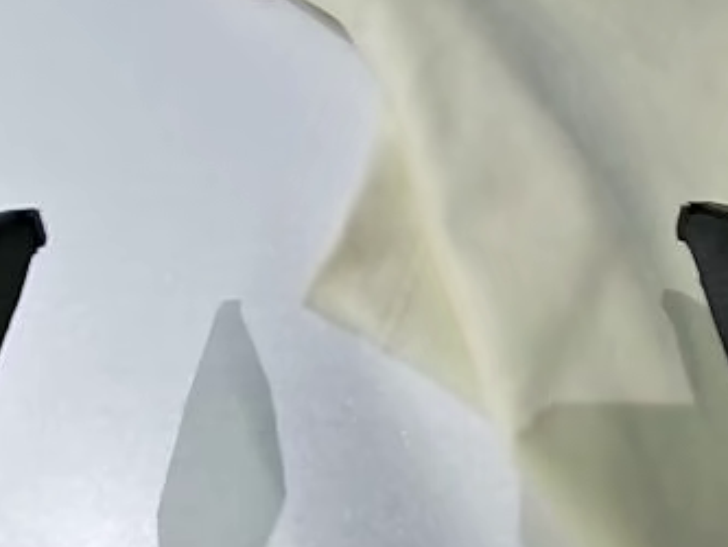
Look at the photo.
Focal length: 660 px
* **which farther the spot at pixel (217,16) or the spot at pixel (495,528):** the spot at pixel (217,16)
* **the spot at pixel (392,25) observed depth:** 169 mm
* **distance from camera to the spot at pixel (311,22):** 179 mm
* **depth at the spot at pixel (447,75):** 161 mm
